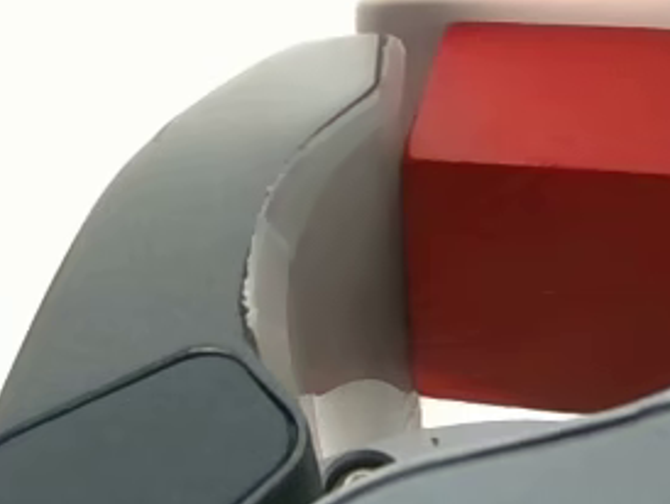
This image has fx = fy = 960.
Q: How far back from the lens is the red cube at (570, 248)?
A: 11.2 cm.
Q: how far away is point (619, 182) from the red cube at (570, 248)
A: 1.0 cm.
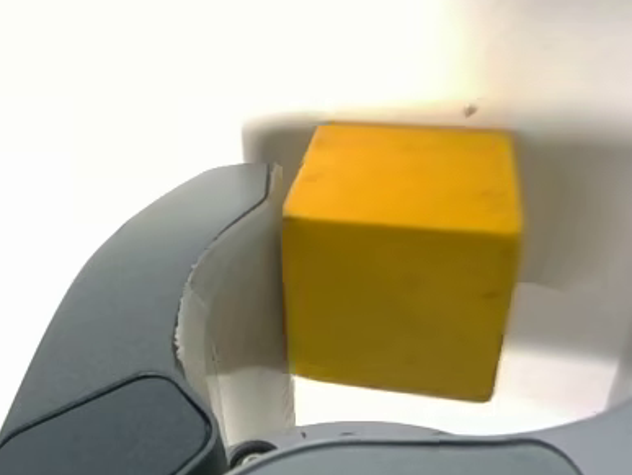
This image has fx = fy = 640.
Q: How far back from the lens is point (28, 392)?
A: 7.2 cm.
Q: how far away is point (131, 359) from point (4, 346)
A: 15.3 cm.
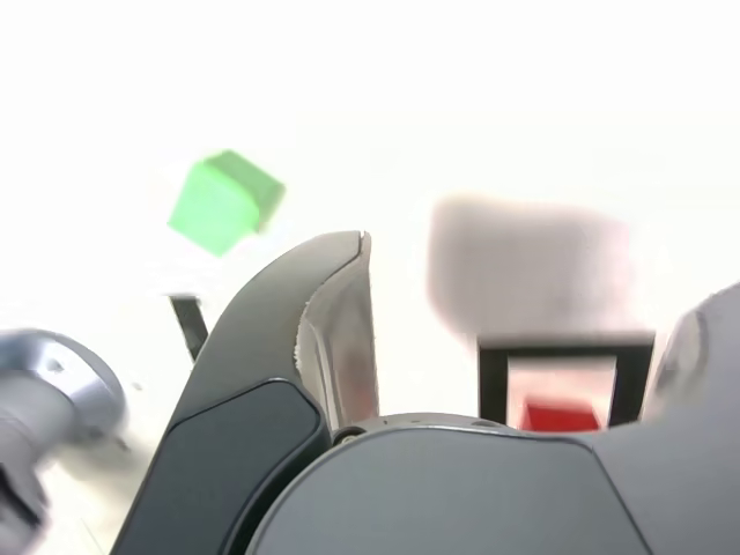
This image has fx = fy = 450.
Q: How far back from the lens is the green cube at (223, 201)?
A: 21.1 cm.
Q: how far away is point (372, 201) from the green cube at (223, 201)
A: 7.7 cm.
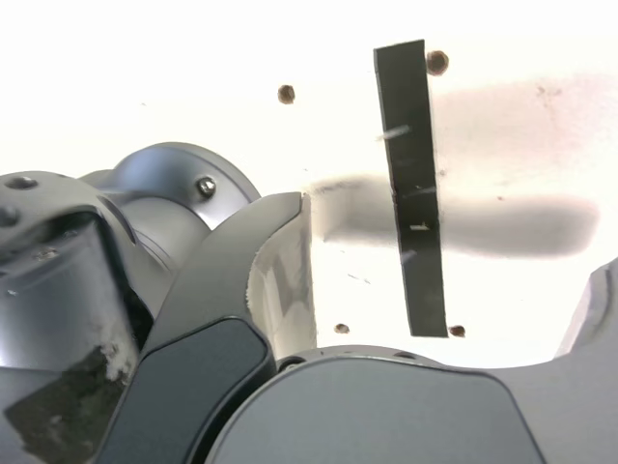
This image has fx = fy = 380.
Q: How far back from the lens is point (455, 136)?
A: 16.0 cm.
Q: how far away is point (188, 124) from point (502, 48)
A: 14.5 cm.
